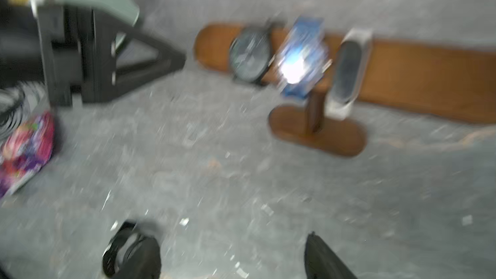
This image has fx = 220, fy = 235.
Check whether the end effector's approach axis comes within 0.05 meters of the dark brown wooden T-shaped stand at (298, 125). No.
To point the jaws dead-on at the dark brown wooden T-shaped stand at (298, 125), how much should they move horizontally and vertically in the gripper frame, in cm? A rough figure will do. Right 9 centimeters, then down 5 centimeters.
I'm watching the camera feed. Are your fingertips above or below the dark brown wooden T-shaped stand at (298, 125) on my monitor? Below.
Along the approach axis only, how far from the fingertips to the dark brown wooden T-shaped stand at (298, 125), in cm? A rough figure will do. Roughly 21 centimeters.
